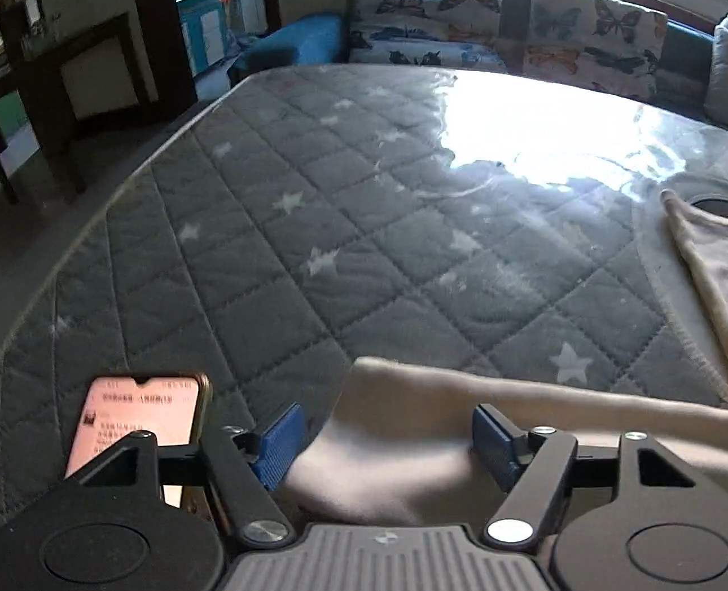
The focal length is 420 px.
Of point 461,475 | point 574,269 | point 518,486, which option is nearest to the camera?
point 518,486

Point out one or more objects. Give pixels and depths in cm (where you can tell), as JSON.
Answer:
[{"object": "phone", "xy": [132, 421]}, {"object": "grey quilted star-pattern table cover", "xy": [330, 229], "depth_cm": 27.5}]

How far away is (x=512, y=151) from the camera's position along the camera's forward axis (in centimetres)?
33.7

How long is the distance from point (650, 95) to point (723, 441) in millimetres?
1831

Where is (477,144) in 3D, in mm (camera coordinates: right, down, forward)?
(99, -136, 348)

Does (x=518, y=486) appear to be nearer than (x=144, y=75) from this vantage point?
Yes

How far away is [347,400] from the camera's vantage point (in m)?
0.164

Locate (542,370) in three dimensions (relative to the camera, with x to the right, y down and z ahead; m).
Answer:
(0.087, 0.037, 0.190)

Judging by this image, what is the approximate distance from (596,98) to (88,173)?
8.394 feet

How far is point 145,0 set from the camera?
1.752 metres

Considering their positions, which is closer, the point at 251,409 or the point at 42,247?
the point at 251,409

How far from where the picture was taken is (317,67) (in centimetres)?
54.1

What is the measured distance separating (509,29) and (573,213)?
5.370 feet

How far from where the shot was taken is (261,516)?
0.065 m

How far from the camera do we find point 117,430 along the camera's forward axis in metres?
0.173

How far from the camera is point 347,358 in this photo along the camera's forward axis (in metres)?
0.205

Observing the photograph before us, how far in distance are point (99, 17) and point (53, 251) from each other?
5.034ft

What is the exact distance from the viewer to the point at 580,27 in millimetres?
1288
